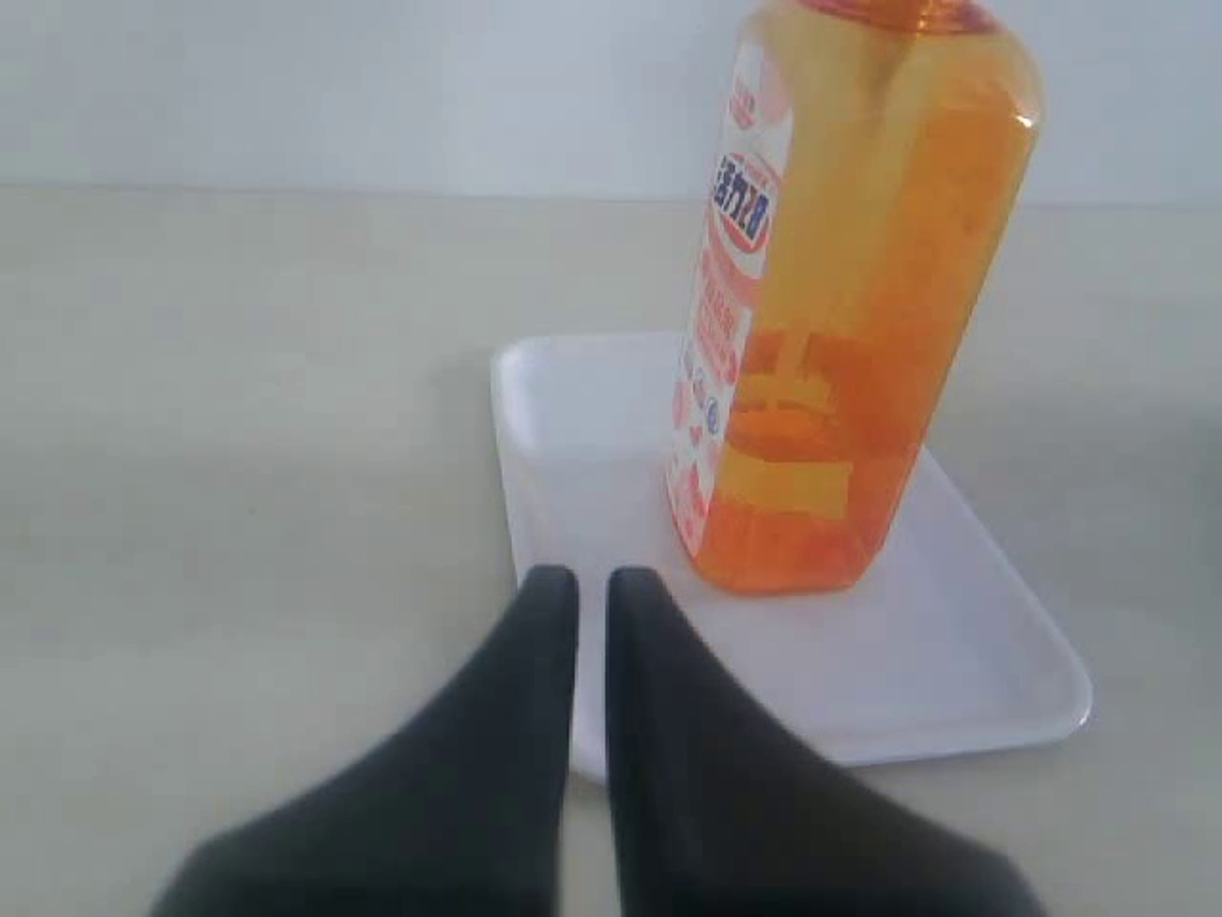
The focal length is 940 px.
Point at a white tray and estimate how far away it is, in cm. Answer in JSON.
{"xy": [940, 658], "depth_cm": 34.7}
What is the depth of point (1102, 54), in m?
0.653
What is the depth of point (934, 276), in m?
0.291
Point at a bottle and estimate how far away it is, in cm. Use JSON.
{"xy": [881, 128], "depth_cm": 26.5}
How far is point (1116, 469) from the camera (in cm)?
44.8
